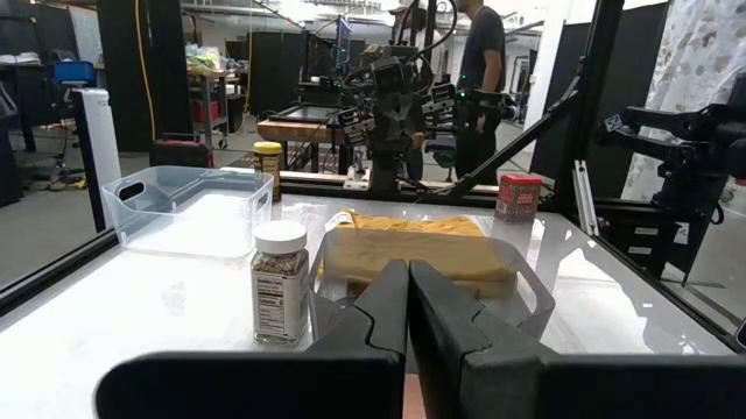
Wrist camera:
jaw tip to the white cap at (278, 234) distance	0.227 m
L/R of the white-capped jar w.r.t. gripper	left
TCP to the white-capped jar along tool axis	0.187 m
